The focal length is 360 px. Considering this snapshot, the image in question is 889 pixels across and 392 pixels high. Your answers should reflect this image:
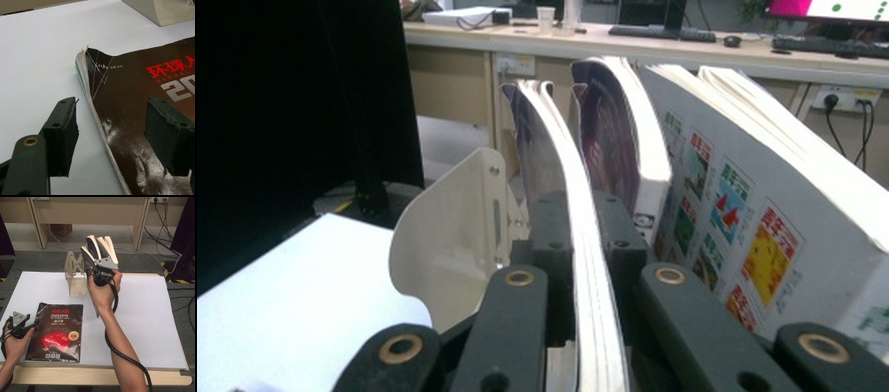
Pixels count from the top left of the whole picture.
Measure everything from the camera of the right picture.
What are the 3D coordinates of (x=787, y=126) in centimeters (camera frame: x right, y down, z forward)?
(9.5, -2.7, 13.7)

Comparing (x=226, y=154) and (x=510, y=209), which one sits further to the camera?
(x=226, y=154)

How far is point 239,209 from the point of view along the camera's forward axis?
1.146 metres

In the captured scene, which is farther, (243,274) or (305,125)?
(305,125)

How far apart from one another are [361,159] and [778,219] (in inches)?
61.26

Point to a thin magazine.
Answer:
(571, 199)

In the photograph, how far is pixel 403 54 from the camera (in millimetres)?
1237

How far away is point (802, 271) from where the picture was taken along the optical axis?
0.328ft

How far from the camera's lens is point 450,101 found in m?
1.667

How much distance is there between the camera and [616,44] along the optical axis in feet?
4.381

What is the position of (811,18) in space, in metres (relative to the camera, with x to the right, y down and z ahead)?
(1.061, -0.703, 1.391)

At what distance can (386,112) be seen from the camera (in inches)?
53.72

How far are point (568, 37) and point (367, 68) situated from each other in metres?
0.777

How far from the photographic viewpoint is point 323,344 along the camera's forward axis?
1.116 feet

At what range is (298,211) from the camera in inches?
53.61

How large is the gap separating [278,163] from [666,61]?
1436 mm

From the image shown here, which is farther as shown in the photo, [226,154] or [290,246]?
[226,154]

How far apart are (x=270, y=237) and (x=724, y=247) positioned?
5.104 ft
